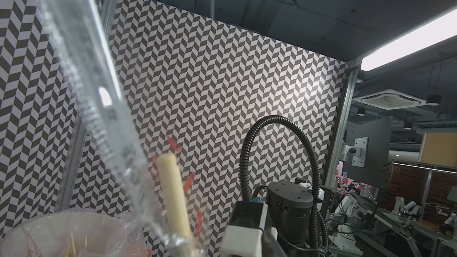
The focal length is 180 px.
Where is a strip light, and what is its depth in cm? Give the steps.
Pixel: (408, 42)
Endpoints: (410, 32), (419, 50)
Apparent span = √((419 - 410)² + (50 - 32)²) = 20 px
Actual span ≈ 5.4 cm
Depth = focal length · actual span / apparent span = 180 · 5.4 / 20 = 48.6 cm
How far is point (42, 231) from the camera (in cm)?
38.9
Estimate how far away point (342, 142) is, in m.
0.732
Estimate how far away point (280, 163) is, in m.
0.747
